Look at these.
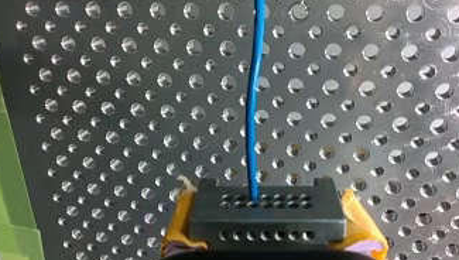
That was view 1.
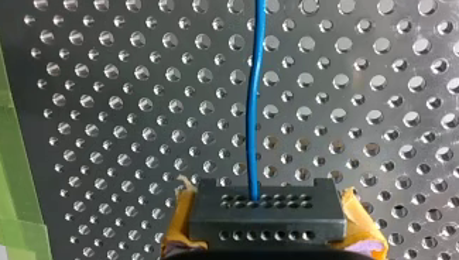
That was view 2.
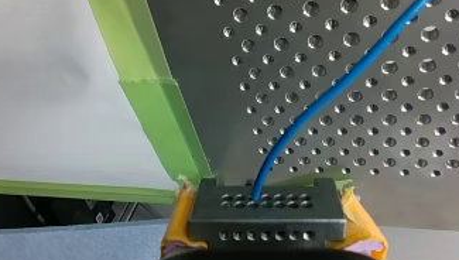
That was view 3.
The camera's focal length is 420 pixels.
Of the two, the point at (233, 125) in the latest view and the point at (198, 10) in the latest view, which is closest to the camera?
Looks like the point at (198, 10) in the latest view.

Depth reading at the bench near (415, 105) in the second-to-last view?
Close to 23.0 cm.

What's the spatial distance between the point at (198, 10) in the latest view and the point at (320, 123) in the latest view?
Close to 10.8 cm.

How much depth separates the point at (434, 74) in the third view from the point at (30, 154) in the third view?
The point at (30, 154) in the third view is farther by 18.2 cm.

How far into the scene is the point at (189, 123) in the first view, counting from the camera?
26.8 cm, roughly.

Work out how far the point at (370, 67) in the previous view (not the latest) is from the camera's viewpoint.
I'd say 22.9 cm.

